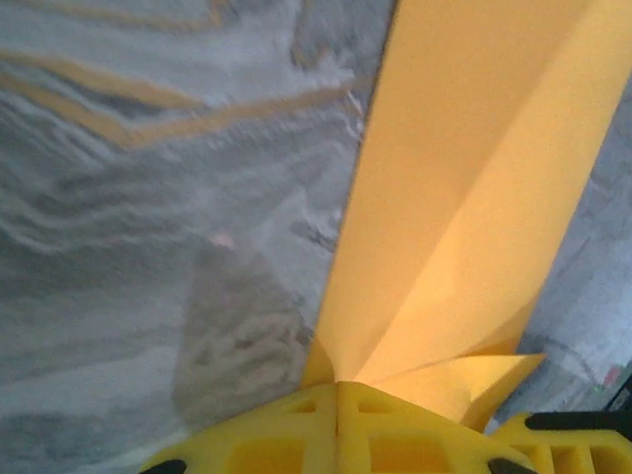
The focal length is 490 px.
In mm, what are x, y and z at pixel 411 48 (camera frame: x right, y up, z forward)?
(14, 29, 73)

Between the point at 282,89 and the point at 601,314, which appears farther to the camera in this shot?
the point at 601,314

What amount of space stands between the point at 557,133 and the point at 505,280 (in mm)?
41

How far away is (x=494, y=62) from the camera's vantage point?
0.09 metres

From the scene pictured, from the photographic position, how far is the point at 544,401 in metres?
0.23

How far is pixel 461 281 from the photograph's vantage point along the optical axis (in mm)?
114

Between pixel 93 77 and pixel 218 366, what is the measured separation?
4.3cm

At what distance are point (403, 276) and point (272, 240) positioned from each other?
3.7cm

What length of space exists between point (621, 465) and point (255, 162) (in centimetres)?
14.3

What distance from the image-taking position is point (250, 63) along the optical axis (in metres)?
0.06

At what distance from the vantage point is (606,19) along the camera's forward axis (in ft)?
0.38

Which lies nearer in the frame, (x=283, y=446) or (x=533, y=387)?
(x=283, y=446)

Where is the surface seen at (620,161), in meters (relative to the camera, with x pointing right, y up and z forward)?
(0.108, 0.027, 0.167)

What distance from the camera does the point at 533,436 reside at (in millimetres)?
148

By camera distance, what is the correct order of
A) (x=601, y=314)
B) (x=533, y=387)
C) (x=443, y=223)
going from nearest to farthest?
(x=443, y=223) → (x=533, y=387) → (x=601, y=314)

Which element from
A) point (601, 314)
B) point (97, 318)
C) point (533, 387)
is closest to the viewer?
point (97, 318)

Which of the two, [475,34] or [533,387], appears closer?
[475,34]

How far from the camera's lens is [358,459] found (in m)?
0.06

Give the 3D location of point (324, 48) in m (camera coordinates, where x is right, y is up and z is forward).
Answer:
(0.001, 0.024, 0.062)

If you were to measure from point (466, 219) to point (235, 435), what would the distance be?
64 mm

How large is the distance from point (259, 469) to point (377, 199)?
4.6 centimetres

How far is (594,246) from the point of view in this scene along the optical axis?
0.18m

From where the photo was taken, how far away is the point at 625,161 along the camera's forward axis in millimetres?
171
